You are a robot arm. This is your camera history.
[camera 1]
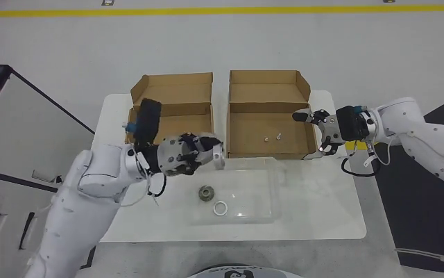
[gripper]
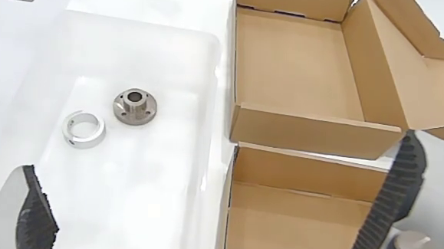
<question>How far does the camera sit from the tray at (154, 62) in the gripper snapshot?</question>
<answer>50.1 centimeters</answer>
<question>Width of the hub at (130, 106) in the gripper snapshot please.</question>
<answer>5.5 centimeters</answer>
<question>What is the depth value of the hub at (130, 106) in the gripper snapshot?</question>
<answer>46.1 centimeters</answer>
